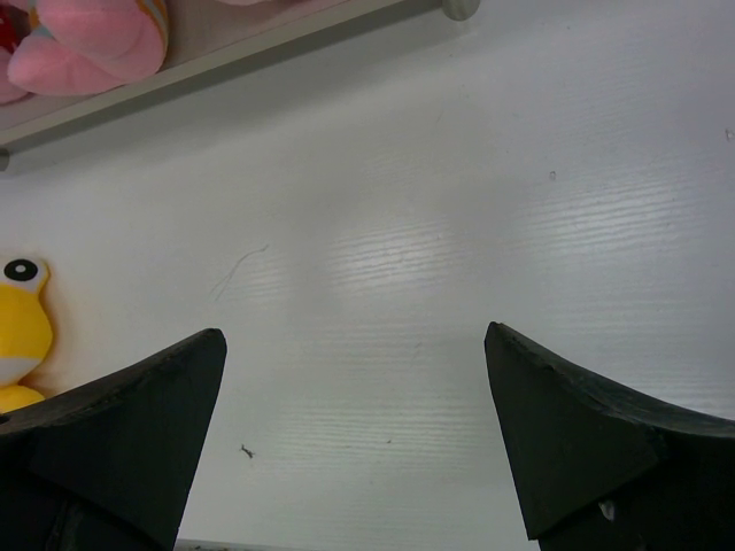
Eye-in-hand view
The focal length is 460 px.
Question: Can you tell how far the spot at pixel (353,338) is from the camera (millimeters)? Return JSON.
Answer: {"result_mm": 317}

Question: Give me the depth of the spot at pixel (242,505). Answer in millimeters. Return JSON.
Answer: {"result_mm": 346}

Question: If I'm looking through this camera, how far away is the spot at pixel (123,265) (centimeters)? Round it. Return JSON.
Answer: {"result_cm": 39}

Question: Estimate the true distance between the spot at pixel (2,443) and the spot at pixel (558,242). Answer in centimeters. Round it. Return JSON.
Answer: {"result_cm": 27}

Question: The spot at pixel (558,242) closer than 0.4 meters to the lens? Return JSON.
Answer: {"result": true}

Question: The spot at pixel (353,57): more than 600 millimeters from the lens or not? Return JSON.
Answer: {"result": false}

